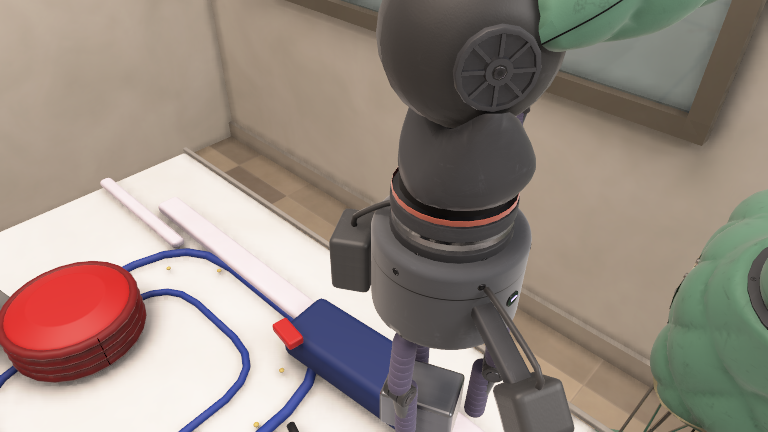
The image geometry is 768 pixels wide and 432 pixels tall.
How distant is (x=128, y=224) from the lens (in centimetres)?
111.1

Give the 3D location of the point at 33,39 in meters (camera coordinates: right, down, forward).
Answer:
(-1.247, -0.628, 2.004)

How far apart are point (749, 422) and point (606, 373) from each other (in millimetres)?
1097

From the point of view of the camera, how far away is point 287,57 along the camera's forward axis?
7.355 ft

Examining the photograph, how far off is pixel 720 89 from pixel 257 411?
110.2 cm

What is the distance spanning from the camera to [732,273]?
2.137 ft

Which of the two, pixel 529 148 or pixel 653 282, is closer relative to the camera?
pixel 529 148

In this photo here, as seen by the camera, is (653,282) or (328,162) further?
(328,162)

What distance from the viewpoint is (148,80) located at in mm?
2388

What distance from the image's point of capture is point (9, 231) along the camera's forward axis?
1.091 metres

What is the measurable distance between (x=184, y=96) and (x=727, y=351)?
7.871 feet

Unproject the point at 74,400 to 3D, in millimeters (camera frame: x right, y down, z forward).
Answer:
(-439, 262, 800)

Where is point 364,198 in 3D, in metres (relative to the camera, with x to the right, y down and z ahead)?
(-0.080, -0.071, 2.300)

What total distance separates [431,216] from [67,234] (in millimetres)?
1040

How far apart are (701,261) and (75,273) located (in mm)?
918

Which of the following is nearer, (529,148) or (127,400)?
(529,148)

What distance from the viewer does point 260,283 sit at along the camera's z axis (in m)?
0.956

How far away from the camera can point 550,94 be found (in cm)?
150.3

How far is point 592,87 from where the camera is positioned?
1.370 meters

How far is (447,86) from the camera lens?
0.678 ft

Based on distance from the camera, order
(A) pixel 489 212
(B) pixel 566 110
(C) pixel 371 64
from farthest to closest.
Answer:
(C) pixel 371 64 → (B) pixel 566 110 → (A) pixel 489 212

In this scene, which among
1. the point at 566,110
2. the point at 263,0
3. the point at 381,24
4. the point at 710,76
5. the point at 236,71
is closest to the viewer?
the point at 381,24

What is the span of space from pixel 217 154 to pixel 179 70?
425 millimetres
